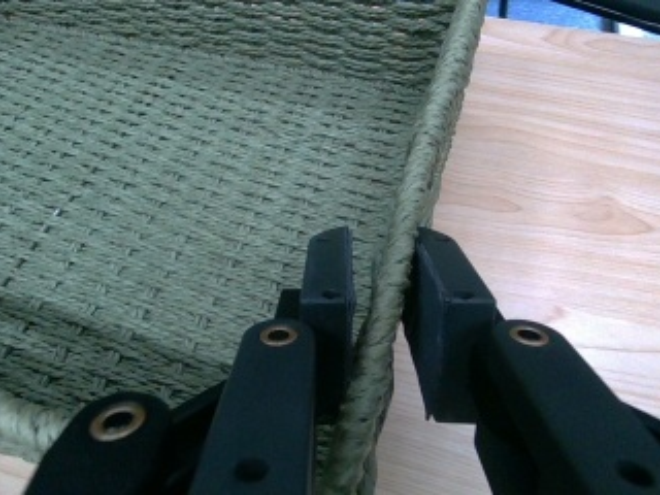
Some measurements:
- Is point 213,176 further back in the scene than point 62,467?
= Yes
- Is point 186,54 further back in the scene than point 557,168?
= Yes
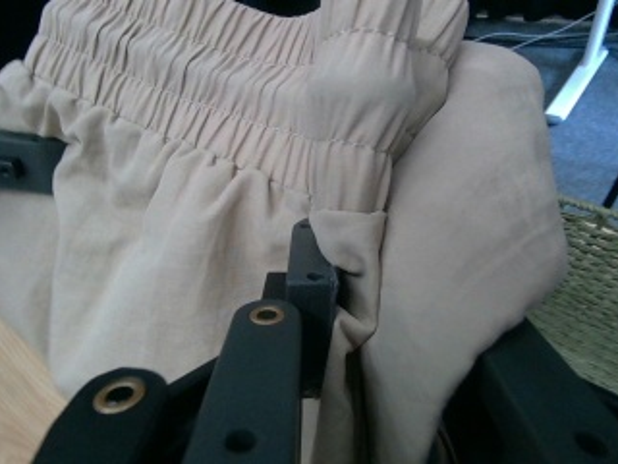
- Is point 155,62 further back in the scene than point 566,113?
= No
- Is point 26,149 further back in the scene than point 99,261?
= Yes
